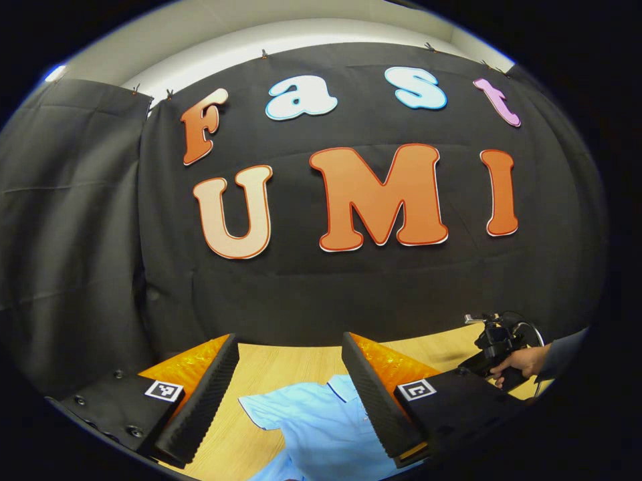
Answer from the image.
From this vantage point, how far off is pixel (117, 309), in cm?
46.8 centimetres
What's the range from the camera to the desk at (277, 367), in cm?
55.8 centimetres
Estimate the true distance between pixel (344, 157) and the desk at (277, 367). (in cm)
75.3 centimetres
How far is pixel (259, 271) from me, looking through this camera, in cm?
65.7 centimetres
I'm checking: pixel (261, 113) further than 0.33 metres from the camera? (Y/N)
Y
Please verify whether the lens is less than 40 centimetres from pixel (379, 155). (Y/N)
N
